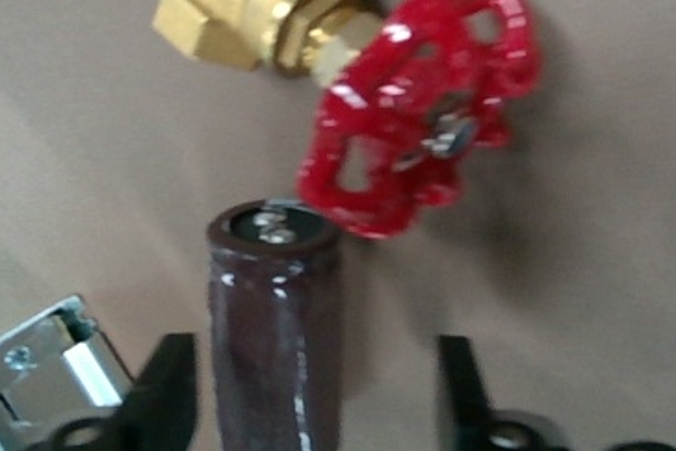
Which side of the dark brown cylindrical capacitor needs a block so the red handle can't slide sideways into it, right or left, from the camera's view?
Right.

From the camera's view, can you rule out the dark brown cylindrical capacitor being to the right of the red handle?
Yes.

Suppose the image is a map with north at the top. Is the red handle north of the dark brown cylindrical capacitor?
Yes.

